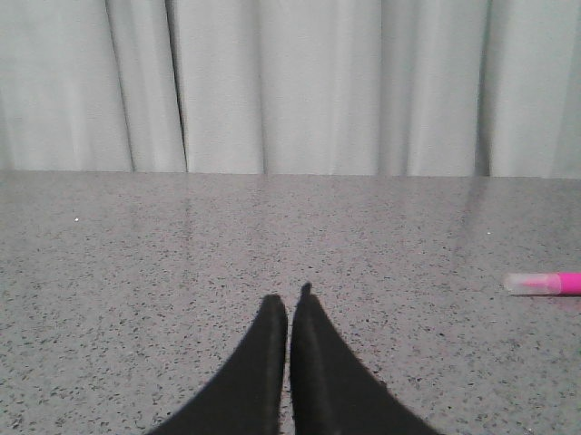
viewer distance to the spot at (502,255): 0.388 metres
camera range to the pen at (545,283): 0.322 metres
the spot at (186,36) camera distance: 0.540 metres
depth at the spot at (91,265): 0.361 metres
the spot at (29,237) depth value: 0.409 metres
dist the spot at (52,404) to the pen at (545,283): 0.318 metres
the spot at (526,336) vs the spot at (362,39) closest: the spot at (526,336)
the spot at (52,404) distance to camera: 0.222 metres
